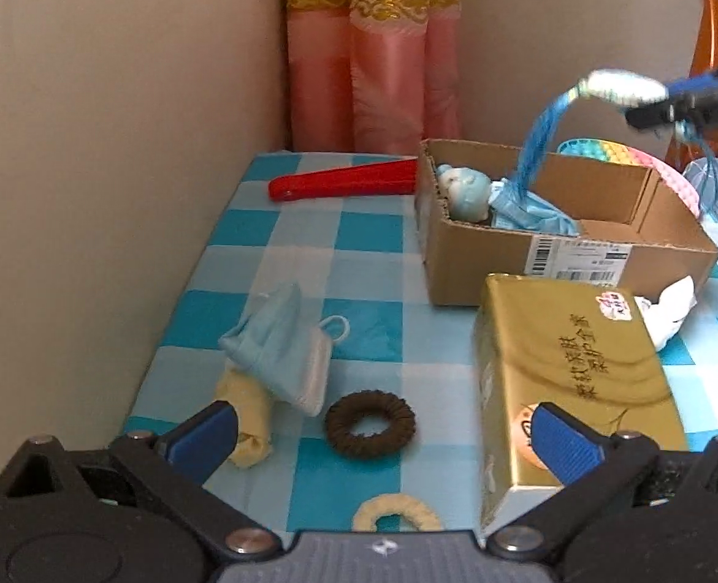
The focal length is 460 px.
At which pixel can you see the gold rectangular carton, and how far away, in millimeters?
(568, 377), 192 millimeters

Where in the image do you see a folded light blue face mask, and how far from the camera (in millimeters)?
(282, 356), 221 millimeters

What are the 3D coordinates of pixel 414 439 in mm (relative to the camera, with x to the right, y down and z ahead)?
(30, 81, 239)

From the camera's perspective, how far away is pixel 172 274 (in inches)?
12.33

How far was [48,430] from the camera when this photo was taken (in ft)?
0.559

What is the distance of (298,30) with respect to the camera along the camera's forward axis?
521 mm

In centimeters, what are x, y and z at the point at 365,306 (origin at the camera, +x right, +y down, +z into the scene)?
(0.5, 1.0, 31.7)

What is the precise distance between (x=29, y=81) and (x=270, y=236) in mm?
251

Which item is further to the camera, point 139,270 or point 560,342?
point 139,270

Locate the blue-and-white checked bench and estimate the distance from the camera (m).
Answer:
(365, 248), 0.366 m

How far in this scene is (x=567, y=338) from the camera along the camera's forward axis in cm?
21.1

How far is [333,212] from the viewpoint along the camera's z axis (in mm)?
406

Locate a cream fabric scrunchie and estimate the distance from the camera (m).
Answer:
[249,420], 0.220 m

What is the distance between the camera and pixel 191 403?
255 mm

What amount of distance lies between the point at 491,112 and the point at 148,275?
1045 millimetres

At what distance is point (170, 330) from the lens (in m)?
0.299

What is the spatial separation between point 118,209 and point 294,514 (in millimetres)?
191

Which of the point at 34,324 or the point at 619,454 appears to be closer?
the point at 619,454

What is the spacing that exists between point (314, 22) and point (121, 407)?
1.646 ft

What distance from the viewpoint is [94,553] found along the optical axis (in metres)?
0.050

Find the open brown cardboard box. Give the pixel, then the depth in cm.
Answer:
(568, 255), 27.2 cm

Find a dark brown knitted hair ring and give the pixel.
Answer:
(370, 423)

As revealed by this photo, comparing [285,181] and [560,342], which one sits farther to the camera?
[285,181]
